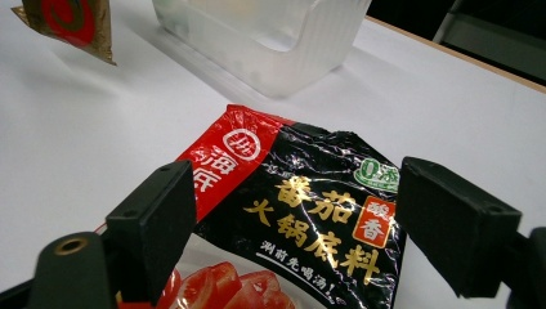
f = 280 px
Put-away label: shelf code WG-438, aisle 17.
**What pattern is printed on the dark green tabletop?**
The tabletop is not dark green; it is plain white.

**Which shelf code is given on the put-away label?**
The shelf code is WG-438.

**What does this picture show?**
A black and red packet of tomato hot pot base lies on a white table between two black gripper fingers, with a translucent plastic container and part of a gold packet behind it.

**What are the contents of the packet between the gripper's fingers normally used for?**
making hot pot soup

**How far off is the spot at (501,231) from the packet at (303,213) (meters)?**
0.108 meters

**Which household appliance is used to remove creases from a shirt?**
an iron

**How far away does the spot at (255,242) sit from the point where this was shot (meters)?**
0.141 meters

